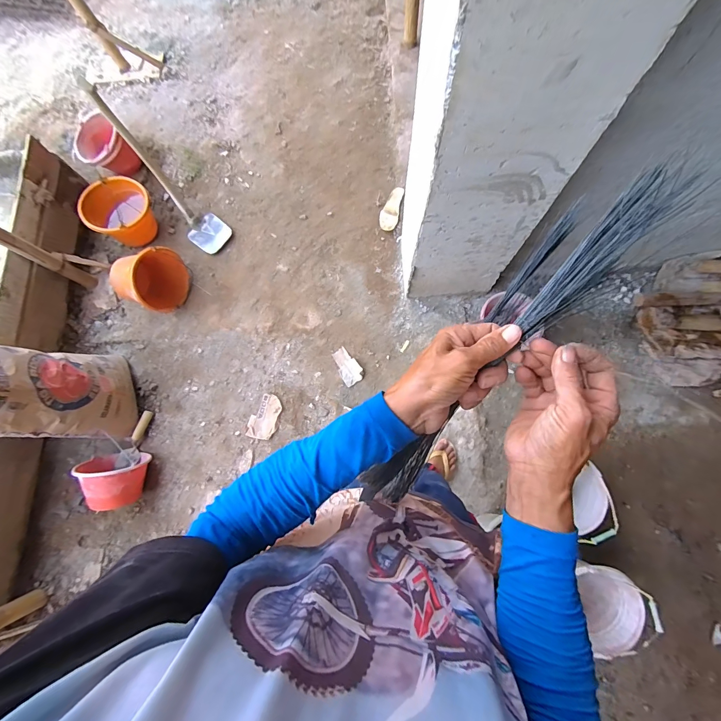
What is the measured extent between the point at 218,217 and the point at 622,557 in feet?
7.149

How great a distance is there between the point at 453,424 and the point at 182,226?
1.529 m

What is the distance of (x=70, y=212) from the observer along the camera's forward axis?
1.546 m

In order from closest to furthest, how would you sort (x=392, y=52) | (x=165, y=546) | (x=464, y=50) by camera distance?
(x=165, y=546), (x=464, y=50), (x=392, y=52)

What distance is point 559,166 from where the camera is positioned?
31.92 inches

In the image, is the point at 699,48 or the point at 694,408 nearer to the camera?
the point at 699,48

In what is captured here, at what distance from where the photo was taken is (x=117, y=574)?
0.877ft

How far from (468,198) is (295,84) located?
1530mm

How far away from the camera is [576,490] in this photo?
3.951ft

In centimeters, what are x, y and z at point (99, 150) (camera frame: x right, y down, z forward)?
(-119.5, -96.3, 158.1)

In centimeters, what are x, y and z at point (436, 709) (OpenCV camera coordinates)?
(4.8, 22.0, 21.7)

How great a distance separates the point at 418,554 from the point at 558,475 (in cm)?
17.3

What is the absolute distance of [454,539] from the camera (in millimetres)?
427

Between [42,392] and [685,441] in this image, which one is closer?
[42,392]

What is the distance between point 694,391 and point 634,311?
383mm

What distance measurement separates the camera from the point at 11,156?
5.021 ft

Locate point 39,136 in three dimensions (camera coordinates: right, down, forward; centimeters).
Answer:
(-170.2, -118.7, 183.3)

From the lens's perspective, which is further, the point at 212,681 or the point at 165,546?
the point at 165,546

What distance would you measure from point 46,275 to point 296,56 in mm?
1690

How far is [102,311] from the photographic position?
155.2 cm

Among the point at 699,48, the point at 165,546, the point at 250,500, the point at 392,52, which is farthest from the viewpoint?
the point at 392,52

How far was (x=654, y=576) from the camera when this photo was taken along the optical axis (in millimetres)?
1239

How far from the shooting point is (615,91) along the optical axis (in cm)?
64.5
